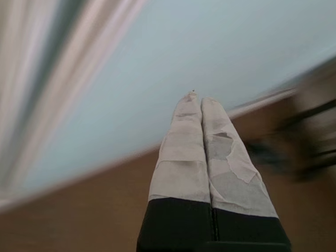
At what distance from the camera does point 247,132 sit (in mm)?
1574

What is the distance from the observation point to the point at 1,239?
2.666ft

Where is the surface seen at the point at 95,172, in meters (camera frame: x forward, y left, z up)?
(1.031, 0.258, -0.166)

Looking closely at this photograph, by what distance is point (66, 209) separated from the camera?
0.938 metres

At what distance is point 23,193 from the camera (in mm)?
835

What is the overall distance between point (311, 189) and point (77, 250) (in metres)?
1.372

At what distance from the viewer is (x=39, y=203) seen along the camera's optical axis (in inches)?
35.38

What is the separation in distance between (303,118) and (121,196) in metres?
1.263

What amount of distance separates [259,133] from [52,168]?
48.03 inches

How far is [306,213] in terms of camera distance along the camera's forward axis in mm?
1569

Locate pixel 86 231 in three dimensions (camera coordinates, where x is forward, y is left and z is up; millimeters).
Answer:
(943, 267, -346)

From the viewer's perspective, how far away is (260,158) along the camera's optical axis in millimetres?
1532

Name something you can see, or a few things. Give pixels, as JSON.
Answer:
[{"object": "aqua door panel", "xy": [224, 25]}]

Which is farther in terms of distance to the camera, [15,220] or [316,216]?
[316,216]

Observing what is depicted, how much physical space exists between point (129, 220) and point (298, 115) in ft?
4.140

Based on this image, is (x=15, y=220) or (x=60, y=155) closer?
(x=60, y=155)

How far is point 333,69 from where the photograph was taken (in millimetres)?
1666

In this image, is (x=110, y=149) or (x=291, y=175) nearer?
(x=110, y=149)
